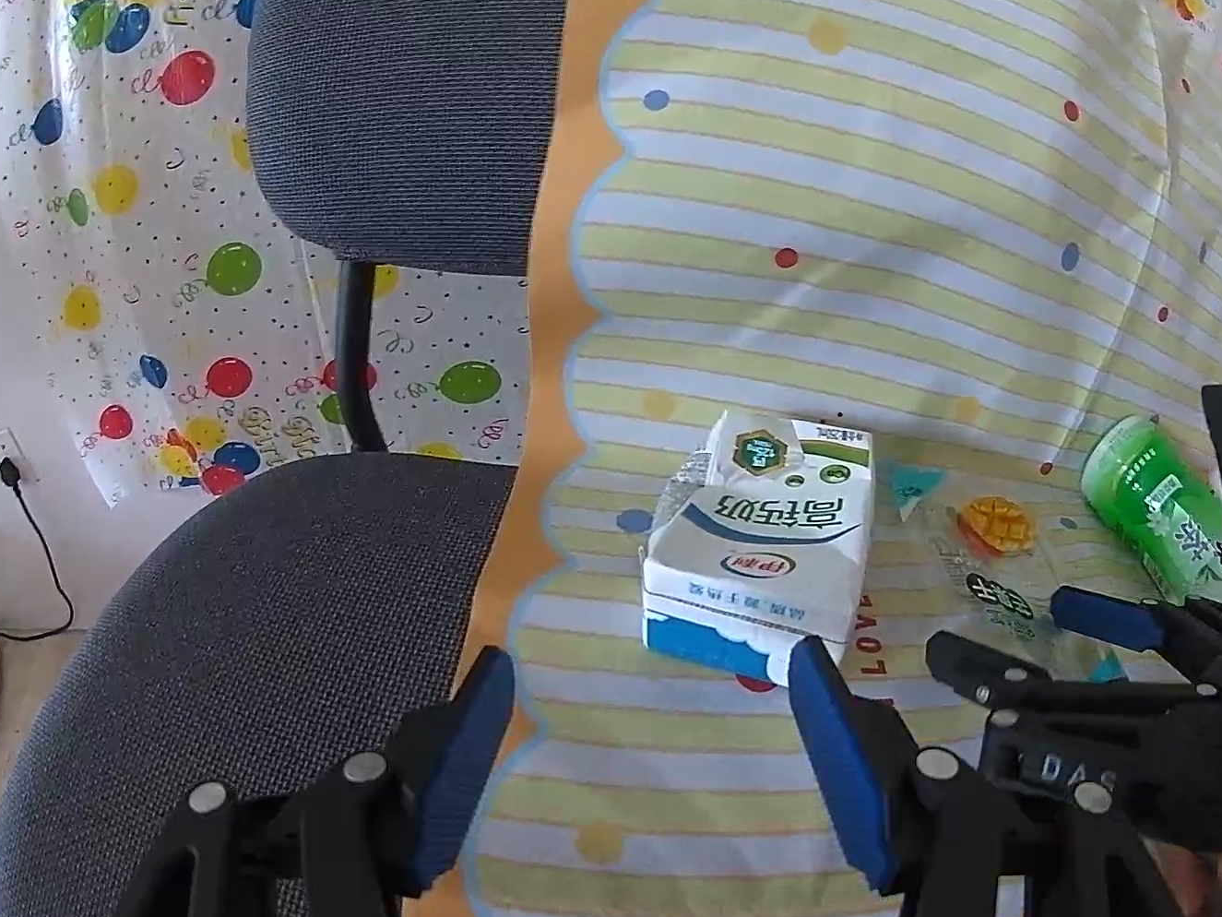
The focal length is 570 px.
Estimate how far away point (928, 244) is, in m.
0.192
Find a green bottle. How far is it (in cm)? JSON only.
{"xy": [1120, 483], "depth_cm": 23.5}
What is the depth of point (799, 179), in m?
0.181
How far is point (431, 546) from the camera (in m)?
0.211
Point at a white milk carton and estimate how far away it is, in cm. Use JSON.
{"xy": [761, 533], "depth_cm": 18.1}
